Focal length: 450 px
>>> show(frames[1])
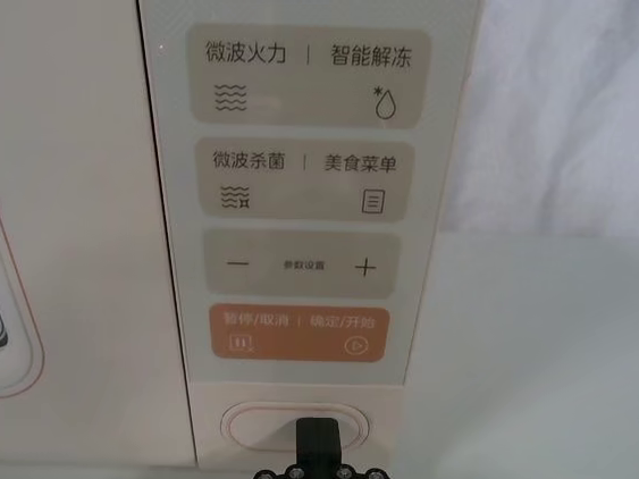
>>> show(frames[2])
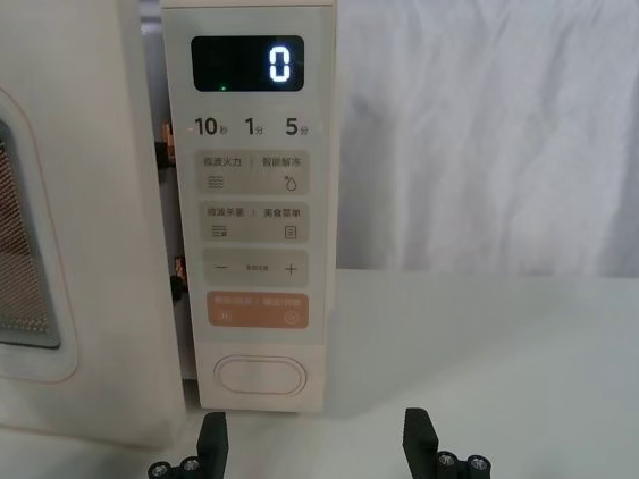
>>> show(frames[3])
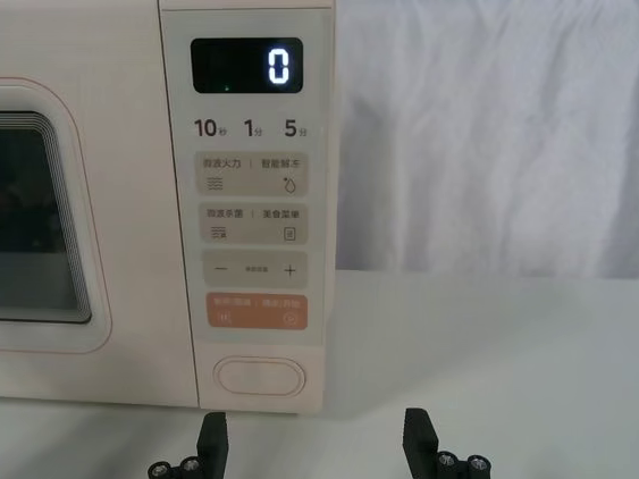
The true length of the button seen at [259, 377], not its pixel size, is 2.2in.
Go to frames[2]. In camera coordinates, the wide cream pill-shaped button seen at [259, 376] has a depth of 10.9in.
